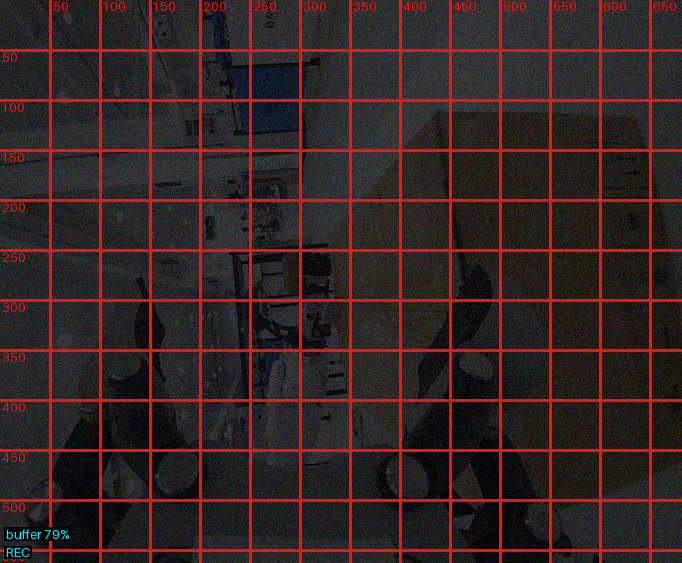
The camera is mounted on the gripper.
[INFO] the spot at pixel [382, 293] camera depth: 301 millimeters.
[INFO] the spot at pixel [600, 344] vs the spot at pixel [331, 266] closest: The spot at pixel [600, 344].
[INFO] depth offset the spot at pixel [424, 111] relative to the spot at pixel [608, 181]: 266 millimeters.
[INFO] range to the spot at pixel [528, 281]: 183 millimeters.
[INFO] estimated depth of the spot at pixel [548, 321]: 184 millimeters.
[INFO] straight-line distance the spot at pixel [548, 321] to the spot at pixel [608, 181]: 101 millimeters.
